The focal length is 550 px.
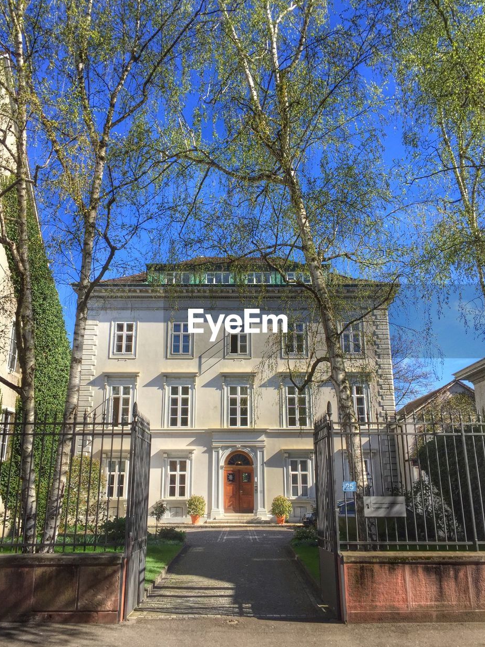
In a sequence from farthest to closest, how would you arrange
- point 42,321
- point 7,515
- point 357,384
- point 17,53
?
point 357,384
point 42,321
point 7,515
point 17,53

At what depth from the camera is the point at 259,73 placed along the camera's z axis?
440 inches

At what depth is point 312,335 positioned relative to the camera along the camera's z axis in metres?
11.7

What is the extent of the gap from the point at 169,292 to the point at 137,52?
4.77 metres

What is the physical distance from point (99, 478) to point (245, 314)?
20127 millimetres

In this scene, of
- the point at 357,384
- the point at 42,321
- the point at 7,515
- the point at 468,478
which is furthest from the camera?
the point at 357,384

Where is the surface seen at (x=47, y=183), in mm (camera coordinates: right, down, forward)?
(-3444, -2457, 9631)

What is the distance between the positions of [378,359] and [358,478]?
19640mm

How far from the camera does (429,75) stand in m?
9.86

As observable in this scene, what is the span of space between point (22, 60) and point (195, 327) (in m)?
19.5

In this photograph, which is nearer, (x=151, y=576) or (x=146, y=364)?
(x=151, y=576)

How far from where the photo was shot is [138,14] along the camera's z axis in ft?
35.1

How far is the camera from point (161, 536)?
18.0 meters

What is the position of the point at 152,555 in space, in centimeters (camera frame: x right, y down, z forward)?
(-230, 593, 1404)

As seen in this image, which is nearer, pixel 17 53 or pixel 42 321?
pixel 17 53

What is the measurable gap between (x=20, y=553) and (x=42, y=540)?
0.50m

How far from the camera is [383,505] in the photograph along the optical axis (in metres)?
8.21

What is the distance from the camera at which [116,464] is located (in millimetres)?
25417

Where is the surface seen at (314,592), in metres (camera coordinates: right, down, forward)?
(1.30, 4.84, 9.94)

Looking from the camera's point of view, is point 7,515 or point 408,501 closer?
point 408,501

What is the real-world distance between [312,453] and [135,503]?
64.8ft

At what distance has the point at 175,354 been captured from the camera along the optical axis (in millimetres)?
28409

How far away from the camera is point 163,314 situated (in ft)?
94.6
